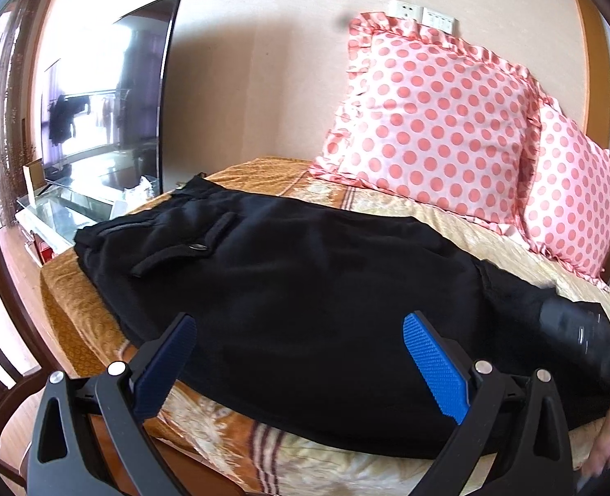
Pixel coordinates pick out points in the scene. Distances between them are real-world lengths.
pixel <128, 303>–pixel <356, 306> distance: 6.0 in
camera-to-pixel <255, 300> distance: 6.1 in
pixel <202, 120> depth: 26.4 in
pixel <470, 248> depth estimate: 12.8 in
